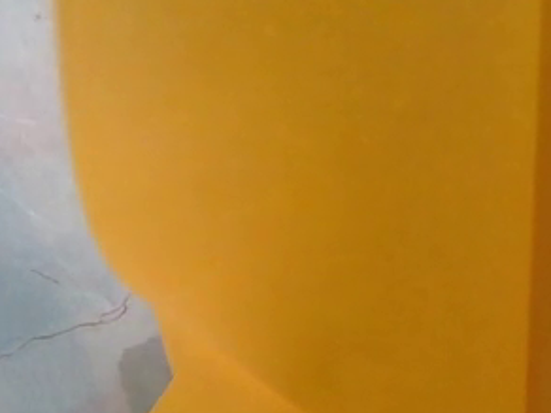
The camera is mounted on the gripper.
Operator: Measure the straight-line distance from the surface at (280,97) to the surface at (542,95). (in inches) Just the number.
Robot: 1.1
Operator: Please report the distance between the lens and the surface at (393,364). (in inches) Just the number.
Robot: 3.1
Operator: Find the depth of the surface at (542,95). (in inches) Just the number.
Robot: 2.3
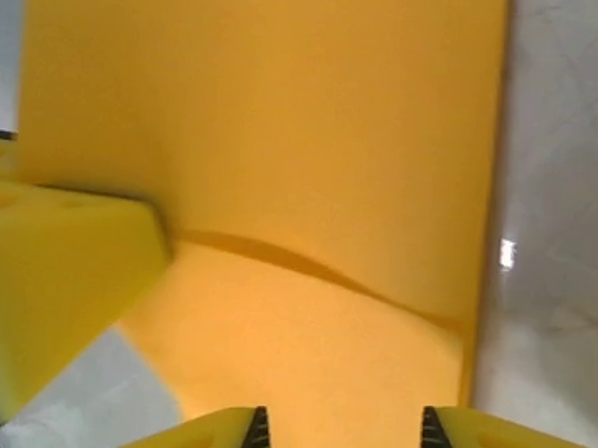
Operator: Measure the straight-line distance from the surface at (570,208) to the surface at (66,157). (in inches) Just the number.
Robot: 3.9
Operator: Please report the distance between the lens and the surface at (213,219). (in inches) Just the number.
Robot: 5.2
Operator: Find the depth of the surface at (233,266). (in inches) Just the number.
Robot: 5.2
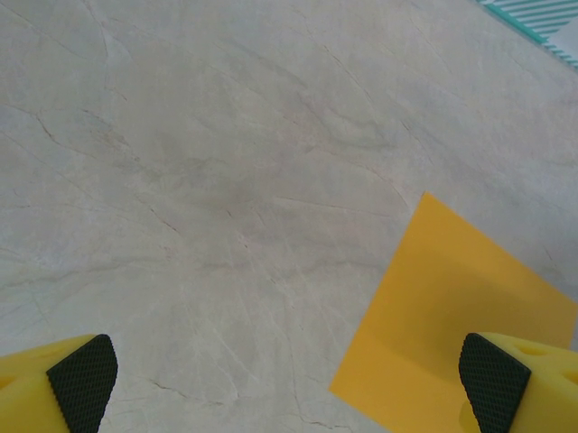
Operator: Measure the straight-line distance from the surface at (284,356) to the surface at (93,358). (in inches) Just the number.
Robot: 7.2
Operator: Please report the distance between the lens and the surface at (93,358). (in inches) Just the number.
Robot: 3.3
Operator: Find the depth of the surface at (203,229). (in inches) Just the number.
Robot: 10.1
